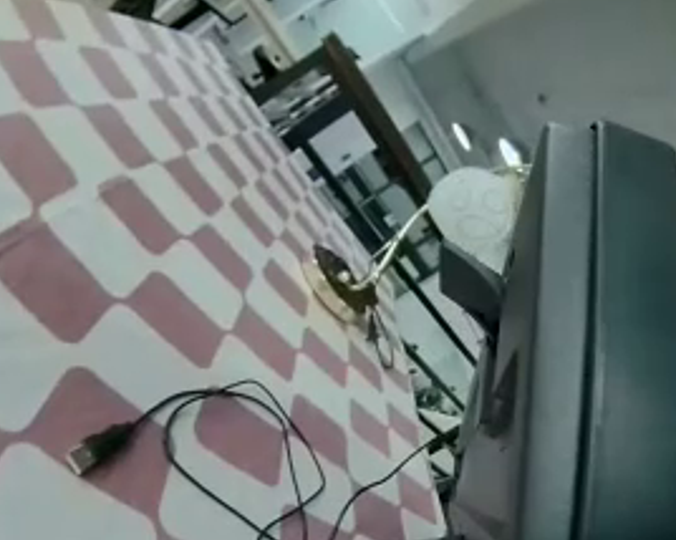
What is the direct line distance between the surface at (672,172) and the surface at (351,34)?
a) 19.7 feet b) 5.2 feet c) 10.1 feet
a) 19.7 feet
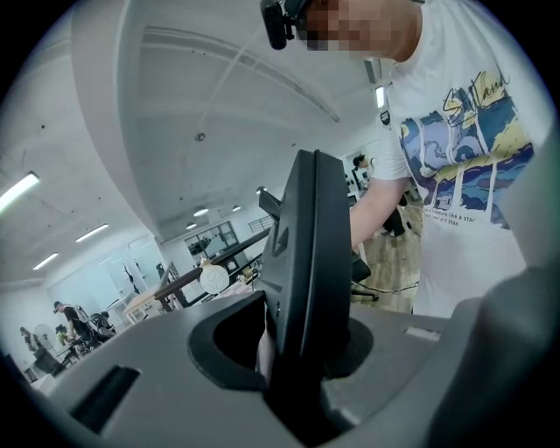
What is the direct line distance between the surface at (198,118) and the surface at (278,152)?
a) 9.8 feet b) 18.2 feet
a) 9.8 feet
